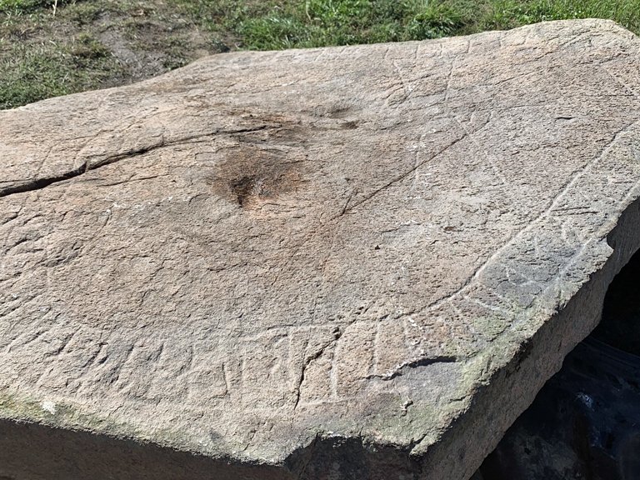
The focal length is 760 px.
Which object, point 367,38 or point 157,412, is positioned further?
point 367,38

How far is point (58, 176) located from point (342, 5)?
286 centimetres

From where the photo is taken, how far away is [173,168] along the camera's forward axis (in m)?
2.17

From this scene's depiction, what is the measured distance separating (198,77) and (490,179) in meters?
1.25

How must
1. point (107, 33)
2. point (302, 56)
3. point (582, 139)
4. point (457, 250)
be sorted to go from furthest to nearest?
point (107, 33) → point (302, 56) → point (582, 139) → point (457, 250)

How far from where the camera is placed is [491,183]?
80.2 inches

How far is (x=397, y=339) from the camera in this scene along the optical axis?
1.59 metres

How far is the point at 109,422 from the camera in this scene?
150 cm

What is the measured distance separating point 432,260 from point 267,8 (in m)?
3.29

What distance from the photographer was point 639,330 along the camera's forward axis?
9.62 feet

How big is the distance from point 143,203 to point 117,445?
2.40 ft

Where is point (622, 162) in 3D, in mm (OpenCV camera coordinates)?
(835, -215, 2074)

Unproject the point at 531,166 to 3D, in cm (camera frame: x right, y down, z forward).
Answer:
(59, -20, 209)

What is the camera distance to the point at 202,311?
5.58 ft

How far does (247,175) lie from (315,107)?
1.52 feet

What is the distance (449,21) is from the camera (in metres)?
4.44

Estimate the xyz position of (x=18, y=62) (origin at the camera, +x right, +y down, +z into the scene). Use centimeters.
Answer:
(-157, -92, 397)

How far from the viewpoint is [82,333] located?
1670 mm

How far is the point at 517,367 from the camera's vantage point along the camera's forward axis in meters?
1.60

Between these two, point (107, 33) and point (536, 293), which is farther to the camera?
point (107, 33)

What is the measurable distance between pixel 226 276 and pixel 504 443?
0.85 meters

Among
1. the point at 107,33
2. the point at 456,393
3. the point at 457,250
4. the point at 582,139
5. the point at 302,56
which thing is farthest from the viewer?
the point at 107,33

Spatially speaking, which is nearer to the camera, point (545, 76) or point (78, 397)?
point (78, 397)
